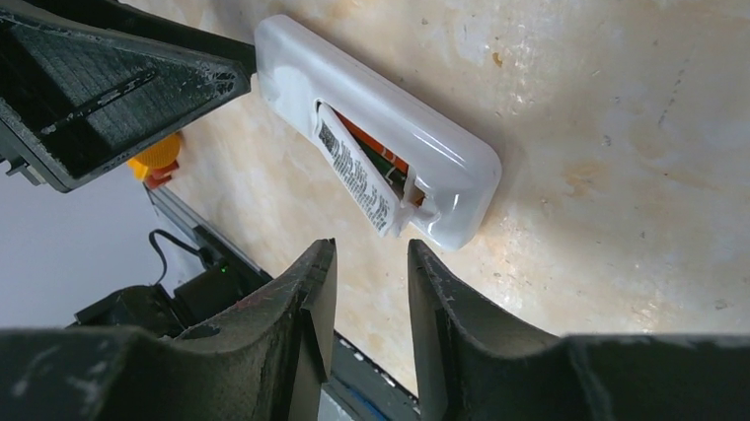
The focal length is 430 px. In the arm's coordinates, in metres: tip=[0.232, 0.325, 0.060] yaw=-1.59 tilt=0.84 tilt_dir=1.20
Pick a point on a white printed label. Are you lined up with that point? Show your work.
White printed label: pixel (355, 176)
Going straight down, the gripper lands at: (395, 229)
Gap right in the picture: about -0.025 m
Gap up in the picture: about 0.010 m
Picture right, in the arm's axes = (cos(yaw), sin(yaw)) = (cos(-1.59), sin(-1.59)) = (-0.019, -1.000)
Picture up, in the arm's axes = (-sin(yaw), cos(yaw)) = (1.000, -0.019)
Move = gap right * picture right + gap up * picture up = -0.025 * (-0.019, -1.000) + 0.010 * (1.000, -0.019) = (0.010, 0.025) m
New position = tip + move = (0.232, 0.325) + (0.010, 0.025) = (0.242, 0.350) m
Distance to move = sqrt(0.010^2 + 0.025^2) = 0.027 m
Lined up (within 0.02 m)? 0.027 >= 0.02, so no
